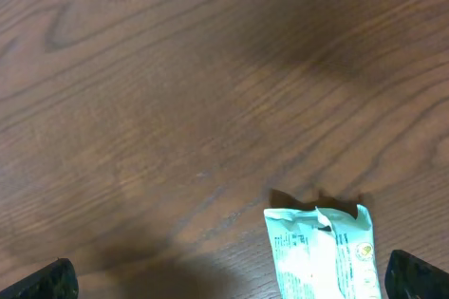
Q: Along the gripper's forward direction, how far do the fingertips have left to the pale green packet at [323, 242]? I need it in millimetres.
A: 107 millimetres from the fingertips.
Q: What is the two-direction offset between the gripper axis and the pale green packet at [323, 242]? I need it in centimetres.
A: Go 7 centimetres to the right and 7 centimetres down.
